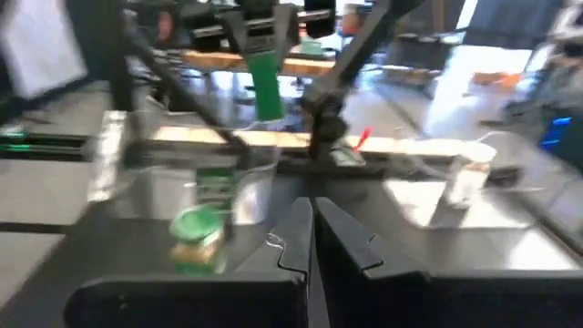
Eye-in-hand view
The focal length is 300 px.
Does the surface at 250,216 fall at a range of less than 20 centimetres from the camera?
no
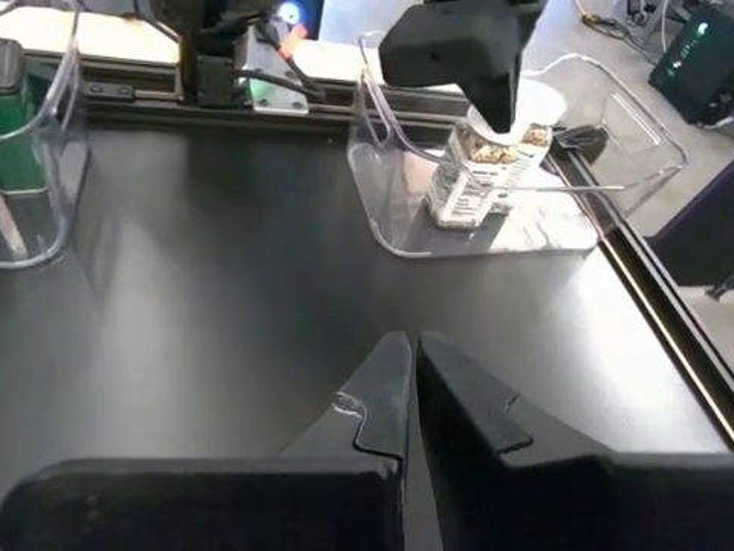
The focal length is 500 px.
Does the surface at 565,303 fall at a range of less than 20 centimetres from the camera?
no
